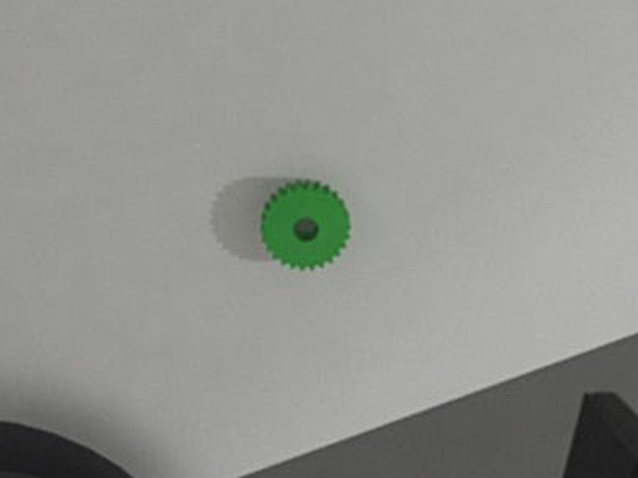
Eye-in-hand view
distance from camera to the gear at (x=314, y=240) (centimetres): 20.0
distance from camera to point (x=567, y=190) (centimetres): 20.8
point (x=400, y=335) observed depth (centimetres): 22.3
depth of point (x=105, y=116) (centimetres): 19.2
